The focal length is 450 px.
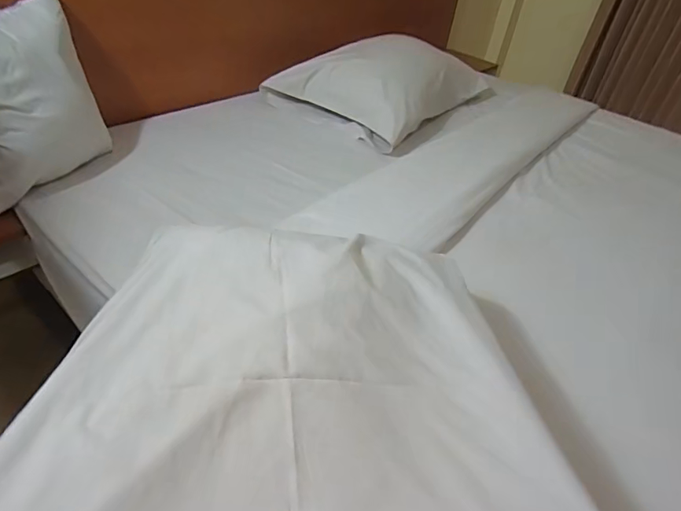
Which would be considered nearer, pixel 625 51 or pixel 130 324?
pixel 130 324

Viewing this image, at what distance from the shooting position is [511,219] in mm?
1023

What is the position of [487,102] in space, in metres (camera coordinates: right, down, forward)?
(0.537, -0.560, 1.660)

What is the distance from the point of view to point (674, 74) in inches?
85.01

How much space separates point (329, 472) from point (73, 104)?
3.021 ft

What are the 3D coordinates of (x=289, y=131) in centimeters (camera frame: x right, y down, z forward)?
(-14.3, -35.0, 128.2)

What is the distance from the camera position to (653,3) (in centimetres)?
209.0

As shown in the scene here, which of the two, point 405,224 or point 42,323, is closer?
point 405,224

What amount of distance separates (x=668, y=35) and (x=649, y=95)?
0.271 meters

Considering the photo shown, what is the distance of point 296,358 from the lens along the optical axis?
447 millimetres

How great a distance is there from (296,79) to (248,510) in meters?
1.250

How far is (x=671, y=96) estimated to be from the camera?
86.53 inches

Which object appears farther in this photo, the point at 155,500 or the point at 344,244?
the point at 344,244

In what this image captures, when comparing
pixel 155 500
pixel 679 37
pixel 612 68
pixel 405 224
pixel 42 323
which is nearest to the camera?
pixel 155 500

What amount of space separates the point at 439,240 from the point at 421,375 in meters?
0.446

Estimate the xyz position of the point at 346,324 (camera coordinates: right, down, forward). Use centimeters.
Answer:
(0.6, 7.5, 49.2)

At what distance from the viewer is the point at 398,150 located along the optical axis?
1.241m

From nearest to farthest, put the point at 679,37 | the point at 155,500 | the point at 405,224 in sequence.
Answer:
the point at 155,500 < the point at 405,224 < the point at 679,37

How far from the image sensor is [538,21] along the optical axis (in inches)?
93.03

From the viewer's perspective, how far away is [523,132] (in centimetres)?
141.9

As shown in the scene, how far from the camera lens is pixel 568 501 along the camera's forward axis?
1.247ft

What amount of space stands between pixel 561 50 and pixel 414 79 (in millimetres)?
1545

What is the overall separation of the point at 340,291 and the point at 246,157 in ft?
2.428
